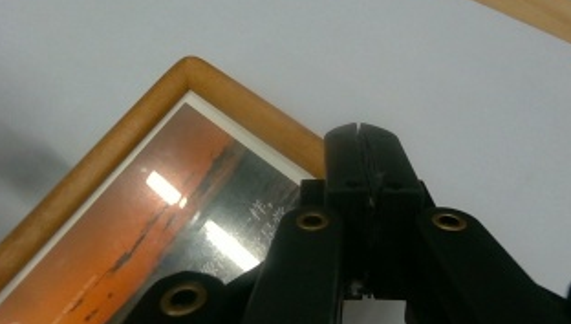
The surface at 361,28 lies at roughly 281mm from the camera.
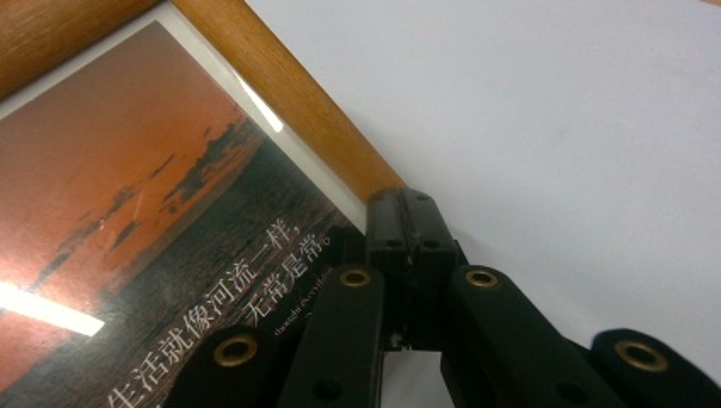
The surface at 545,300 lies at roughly 126mm from the camera.
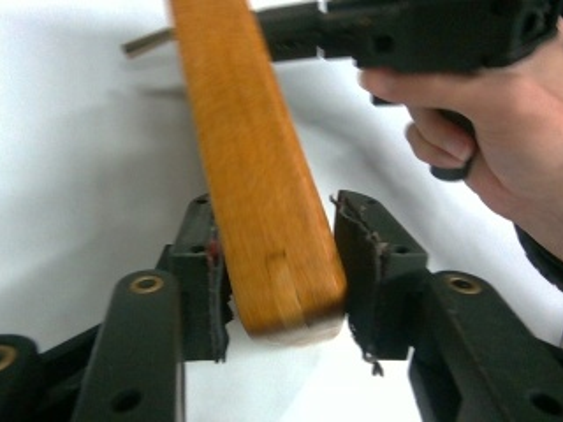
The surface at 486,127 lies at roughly 171mm from the camera.
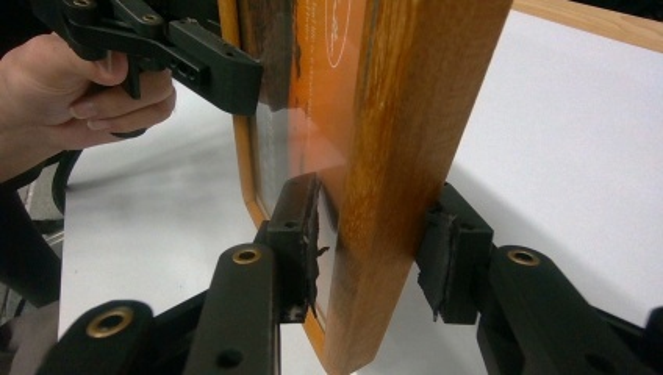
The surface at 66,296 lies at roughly 235mm from the camera.
